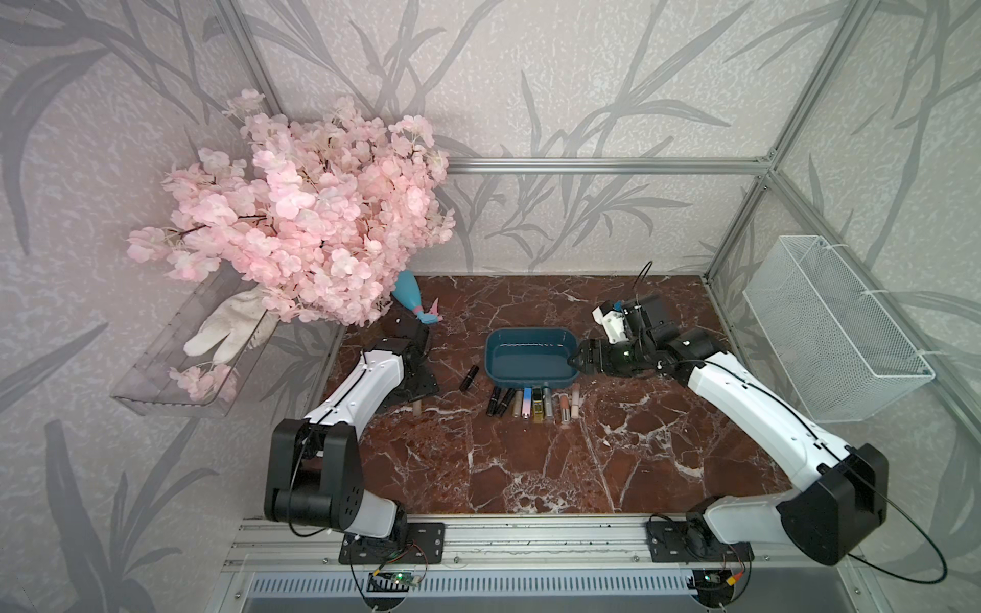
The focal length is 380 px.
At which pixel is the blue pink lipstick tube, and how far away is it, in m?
(527, 394), 0.943 m
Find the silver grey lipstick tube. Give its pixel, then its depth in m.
(547, 395), 0.945 m
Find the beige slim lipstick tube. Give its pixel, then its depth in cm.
(518, 394), 94.9 cm
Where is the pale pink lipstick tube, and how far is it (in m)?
(576, 388), 0.966 m
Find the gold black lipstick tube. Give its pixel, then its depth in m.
(538, 391), 0.946 m
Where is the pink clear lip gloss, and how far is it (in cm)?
(564, 399), 94.4 cm
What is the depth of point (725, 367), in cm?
50.4
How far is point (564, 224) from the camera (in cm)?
113.5
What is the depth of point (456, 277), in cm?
124.6
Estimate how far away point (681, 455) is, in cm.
86.6
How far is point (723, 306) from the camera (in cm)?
120.9
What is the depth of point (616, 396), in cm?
96.5
